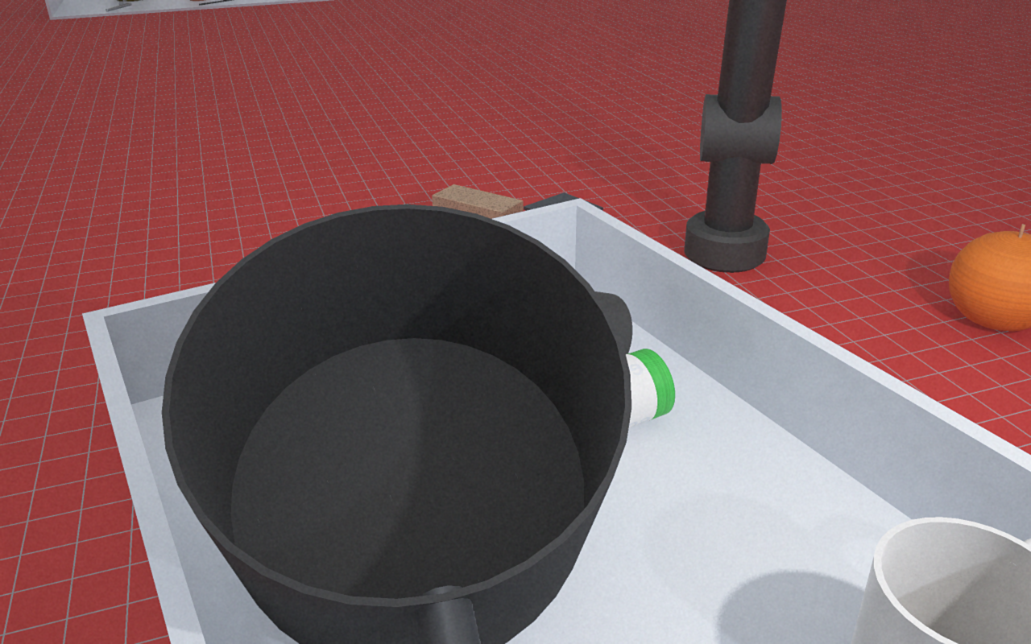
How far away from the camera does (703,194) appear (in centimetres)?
95.5

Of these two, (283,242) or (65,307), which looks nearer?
(283,242)

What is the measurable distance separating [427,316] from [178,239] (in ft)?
1.556

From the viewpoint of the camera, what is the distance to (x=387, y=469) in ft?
1.532

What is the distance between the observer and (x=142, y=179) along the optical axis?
1020mm

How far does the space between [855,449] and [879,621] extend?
183 mm

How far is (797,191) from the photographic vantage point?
3.141 feet

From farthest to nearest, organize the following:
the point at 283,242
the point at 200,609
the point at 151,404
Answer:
1. the point at 151,404
2. the point at 200,609
3. the point at 283,242

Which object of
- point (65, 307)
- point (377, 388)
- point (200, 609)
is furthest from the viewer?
point (65, 307)

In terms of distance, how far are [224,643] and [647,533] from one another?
233 mm

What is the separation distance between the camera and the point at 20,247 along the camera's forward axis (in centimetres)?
85.6

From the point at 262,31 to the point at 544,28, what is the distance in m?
0.585

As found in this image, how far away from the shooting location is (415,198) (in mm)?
956

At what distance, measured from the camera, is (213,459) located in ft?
1.378

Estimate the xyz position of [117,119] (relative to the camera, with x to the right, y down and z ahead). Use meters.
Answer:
(-0.574, -0.292, 1.241)

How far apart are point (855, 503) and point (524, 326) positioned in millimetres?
226

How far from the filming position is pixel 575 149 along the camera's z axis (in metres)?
1.096

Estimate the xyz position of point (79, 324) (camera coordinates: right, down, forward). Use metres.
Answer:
(-0.364, 0.002, 0.718)

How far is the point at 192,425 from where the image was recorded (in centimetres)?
38.8

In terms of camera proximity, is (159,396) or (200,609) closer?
(200,609)

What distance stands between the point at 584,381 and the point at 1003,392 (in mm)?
355

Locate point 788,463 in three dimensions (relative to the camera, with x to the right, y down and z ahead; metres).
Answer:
(0.172, 0.089, 0.544)

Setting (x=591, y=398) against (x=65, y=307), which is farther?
(x=65, y=307)
